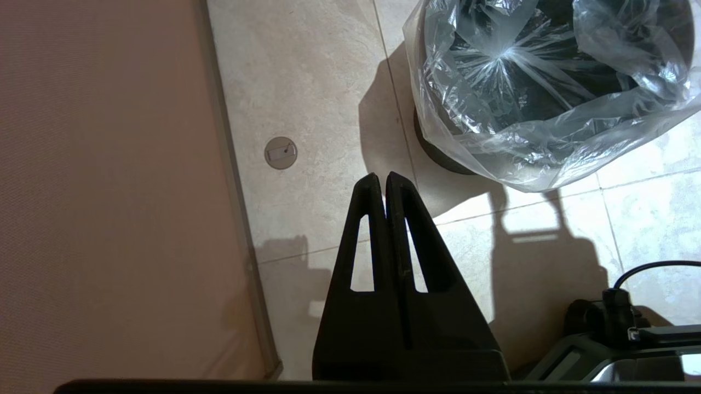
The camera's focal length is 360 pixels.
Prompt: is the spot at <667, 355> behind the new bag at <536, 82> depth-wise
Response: no

